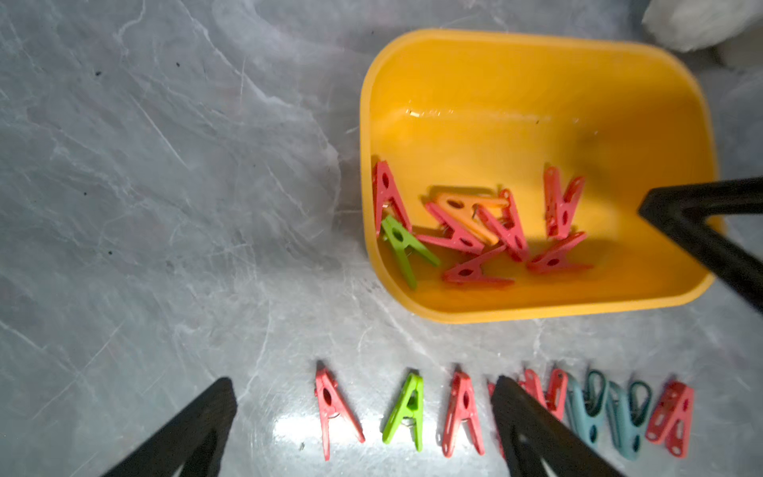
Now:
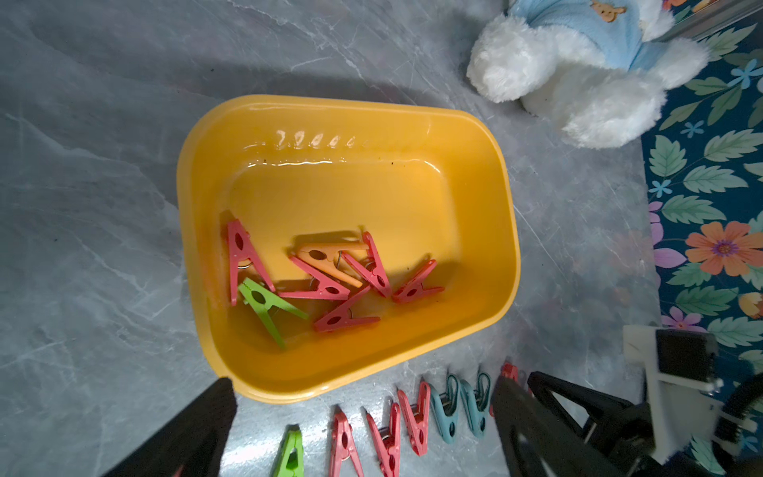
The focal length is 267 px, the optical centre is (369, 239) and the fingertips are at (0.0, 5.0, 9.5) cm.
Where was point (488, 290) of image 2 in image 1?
[652, 277]
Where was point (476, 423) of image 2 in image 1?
[626, 439]
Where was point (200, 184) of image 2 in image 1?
[373, 115]
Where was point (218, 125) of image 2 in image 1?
[394, 57]
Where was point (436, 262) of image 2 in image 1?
[584, 235]
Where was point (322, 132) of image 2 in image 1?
[478, 79]
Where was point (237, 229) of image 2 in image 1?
[385, 170]
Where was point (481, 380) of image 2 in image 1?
[634, 391]
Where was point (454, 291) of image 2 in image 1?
[605, 272]
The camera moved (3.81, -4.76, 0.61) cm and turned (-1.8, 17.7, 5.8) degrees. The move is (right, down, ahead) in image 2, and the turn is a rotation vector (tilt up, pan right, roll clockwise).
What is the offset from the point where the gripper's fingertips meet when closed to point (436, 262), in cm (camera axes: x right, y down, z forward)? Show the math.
Same point in image 1: (584, 235)
Lens distortion: small
Corrected for the turn = (584, 235) rotated by (1.8, -17.7, -5.8) degrees = (471, 213)
Parallax in y = 213 - 262 = -49 px
Pixels from centre = 213 - 239 = -26 px
Depth = (focal length * move down - pixels from centre * move ahead) / parallax = (267 * (-4.76) - (-26) * 0.61) / (-49) = (-1270.92 - (-15.86)) / (-49) = -1255.06 / (-49) = 25.6 cm
Right of the camera = (x - centre x) * depth / focal length = (436 - 369) * 25.6 / 267 = 6.4 cm
Down from the camera = (y - centre y) * depth / focal length = (262 - 239) * 25.6 / 267 = 2.2 cm
Offset = (right, down, depth) - fingertips = (6.4, 2.2, 25.6) - (0.0, 5.0, 9.5) = (6.4, -2.8, 16.1) cm
Between the fingers? no
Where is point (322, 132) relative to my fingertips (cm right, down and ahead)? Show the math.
Same point in image 1: (478, 79)
Lens distortion: small
Corrected for the turn = (478, 79) rotated by (1.8, -17.7, -5.8) degrees = (375, 72)
Parallax in y = 72 - 132 = -60 px
Pixels from centre = 72 - 239 = -167 px
Depth = (focal length * move down - pixels from centre * move ahead) / parallax = (267 * (-4.76) - (-167) * 0.61) / (-60) = (-1270.92 - (-101.87)) / (-60) = -1169.05 / (-60) = 19.5 cm
Right of the camera ~ -3.4 cm
Down from the camera ~ -7.3 cm
Offset = (right, down, depth) - fingertips = (-3.4, -7.3, 19.5) - (0.0, 5.0, 9.5) = (-3.4, -12.3, 10.0) cm
Between the fingers? no
